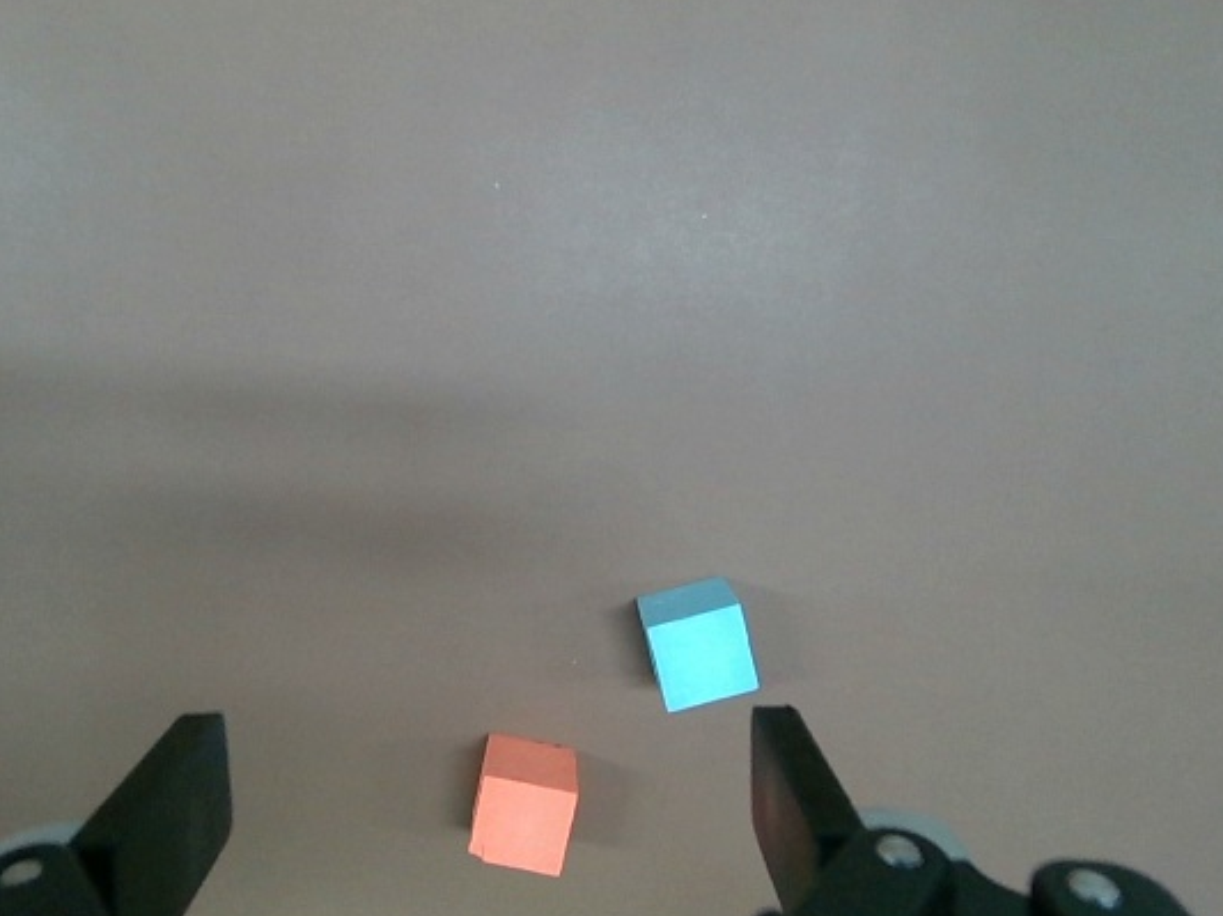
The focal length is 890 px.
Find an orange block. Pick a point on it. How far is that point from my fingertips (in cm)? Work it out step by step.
Where the fingertips would meet: at (493, 719), depth ≈ 16.4 cm
Orange block: at (526, 806), depth ≈ 57.0 cm
Forward = object depth - fingertip depth = 57.0 - 16.4 = 40.6 cm
Right of the fingertips ≈ -0.5 cm
Down from the fingertips ≈ 20.5 cm
Distance = √(forward² + right² + down²) = √(40.6² + (-0.5)² + 20.5²) = 45.5 cm
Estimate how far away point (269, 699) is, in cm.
61.3
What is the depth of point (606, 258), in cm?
58.3
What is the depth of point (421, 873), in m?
0.632
